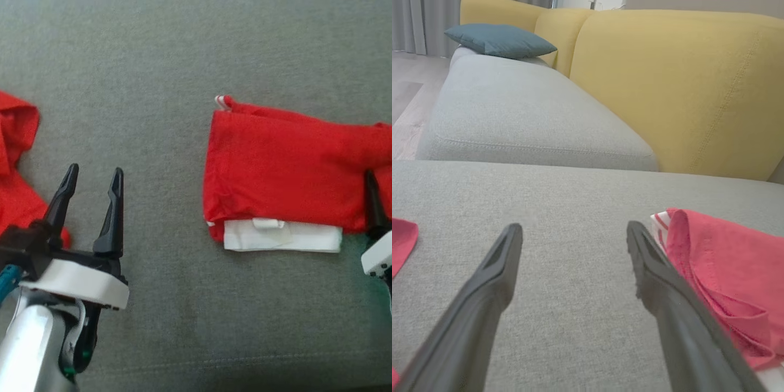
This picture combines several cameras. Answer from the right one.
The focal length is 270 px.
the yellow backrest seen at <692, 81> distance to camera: 65.6 cm.
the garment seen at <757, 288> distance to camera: 19.0 cm.
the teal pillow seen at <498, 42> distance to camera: 139.2 cm.
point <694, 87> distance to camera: 64.8 cm.
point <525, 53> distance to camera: 150.9 cm.
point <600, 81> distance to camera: 113.0 cm.
